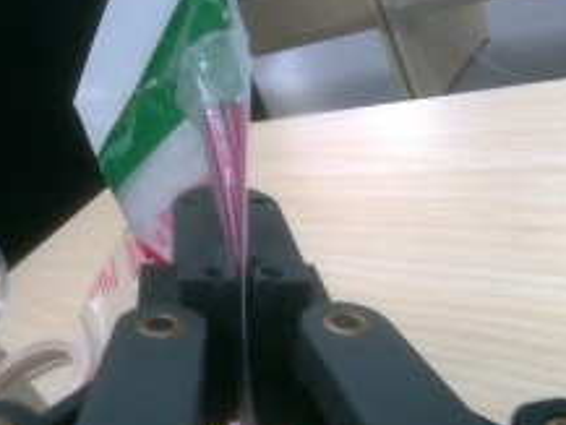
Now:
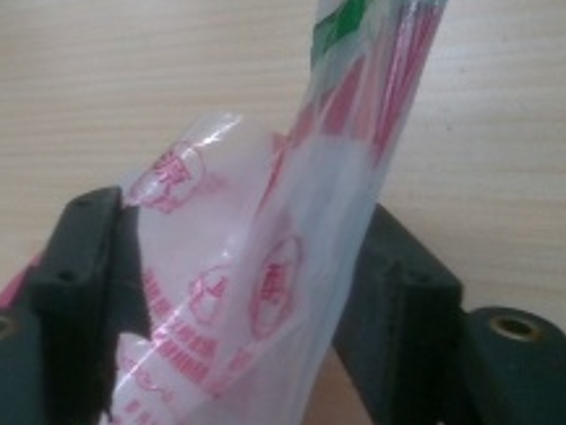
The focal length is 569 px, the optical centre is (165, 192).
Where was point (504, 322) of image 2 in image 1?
on the gripper
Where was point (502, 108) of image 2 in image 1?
out of view
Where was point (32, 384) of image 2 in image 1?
on the gripper
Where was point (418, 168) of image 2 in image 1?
out of view
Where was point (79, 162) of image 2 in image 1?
[466, 376]
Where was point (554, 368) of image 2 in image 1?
on the gripper
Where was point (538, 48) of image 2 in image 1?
out of view
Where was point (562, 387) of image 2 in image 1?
on the gripper
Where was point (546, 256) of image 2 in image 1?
out of view
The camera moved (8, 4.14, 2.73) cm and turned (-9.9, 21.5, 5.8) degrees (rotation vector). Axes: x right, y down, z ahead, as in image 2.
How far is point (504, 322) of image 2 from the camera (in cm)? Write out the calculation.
Match in image 1: it moves with the camera, so can't triangulate
Depth by eye ≈ 6.9 cm
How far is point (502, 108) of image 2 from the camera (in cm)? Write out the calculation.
Match in image 1: out of view, so can't triangulate
Depth by eye ≈ 20.7 cm
